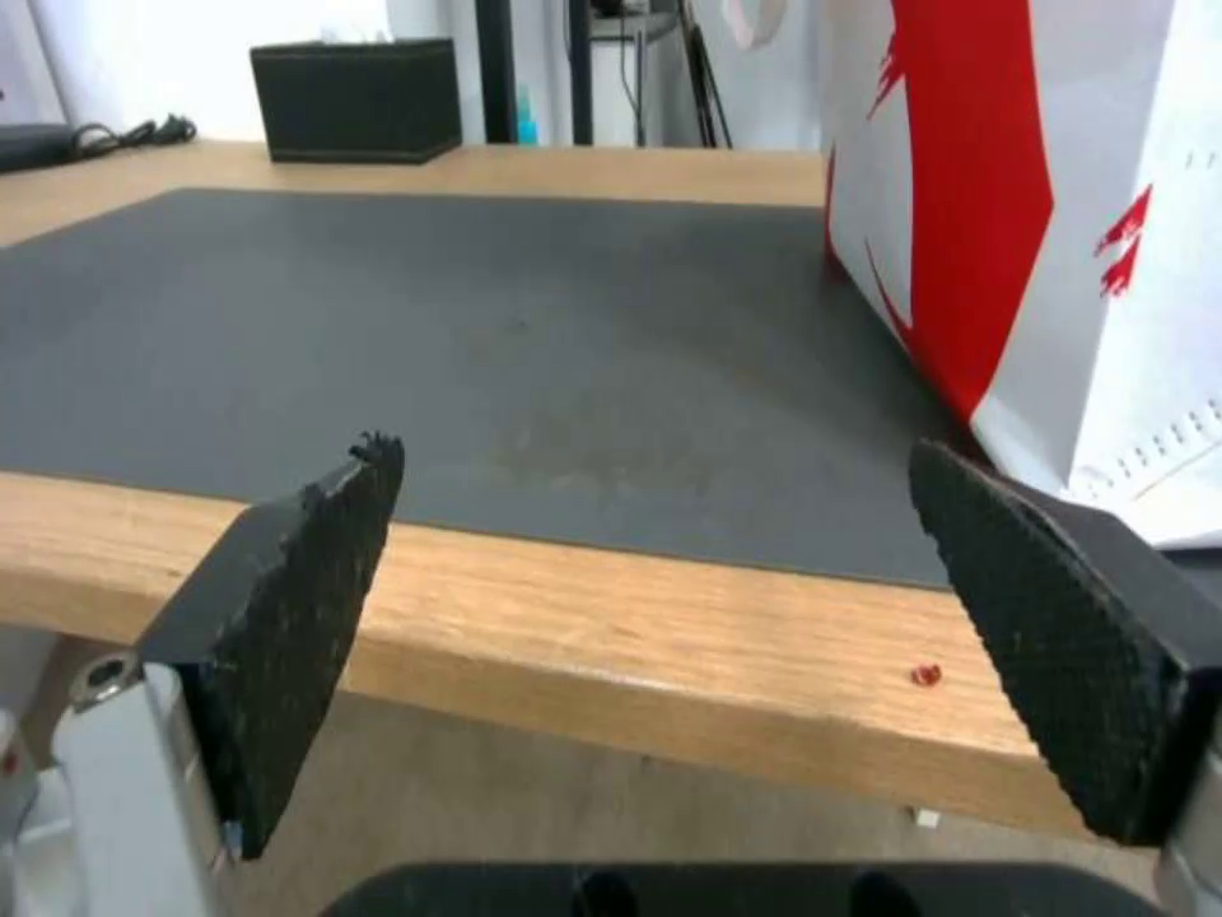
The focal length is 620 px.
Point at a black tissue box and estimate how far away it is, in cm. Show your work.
Position in the image: (358, 82)
Opposite edges: (259, 107), (459, 99)
Apparent size = sqrt((459 - 259)^2 + (107 - 99)^2) = 200 px
Real size: about 23.2 cm
Distance from the camera = focal length * real size / apparent size = 620 * 23.2 / 200 = 71.9 cm
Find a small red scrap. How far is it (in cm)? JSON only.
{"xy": [927, 673], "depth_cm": 20.5}
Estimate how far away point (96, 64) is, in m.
0.874
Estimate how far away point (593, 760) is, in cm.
109.8
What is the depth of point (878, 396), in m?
0.322
